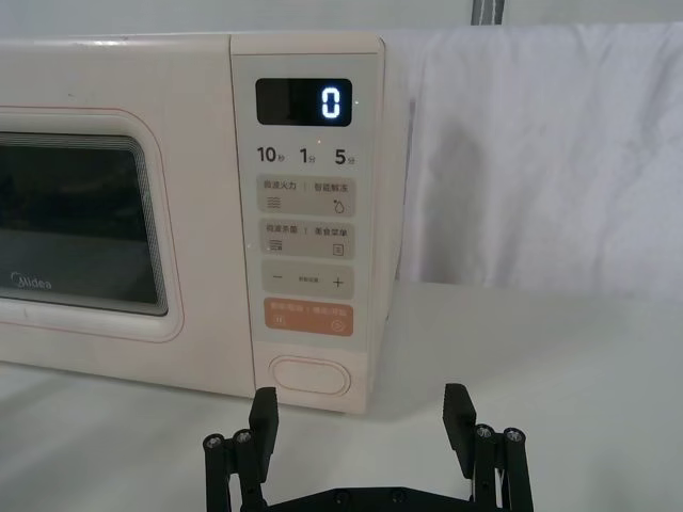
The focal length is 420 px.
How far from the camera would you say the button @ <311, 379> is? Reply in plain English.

About 29.1 cm.

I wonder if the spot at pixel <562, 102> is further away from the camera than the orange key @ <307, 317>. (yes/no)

Yes.

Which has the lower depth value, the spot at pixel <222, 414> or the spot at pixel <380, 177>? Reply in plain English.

Going with the spot at pixel <380, 177>.

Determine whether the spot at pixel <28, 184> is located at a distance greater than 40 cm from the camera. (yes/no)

No.

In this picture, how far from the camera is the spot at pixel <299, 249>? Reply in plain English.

The spot at pixel <299, 249> sits about 25.6 cm away.

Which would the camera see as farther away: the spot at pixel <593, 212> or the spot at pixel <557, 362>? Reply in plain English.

The spot at pixel <593, 212> is further away.

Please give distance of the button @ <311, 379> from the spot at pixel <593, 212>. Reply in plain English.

Close to 45.3 cm.

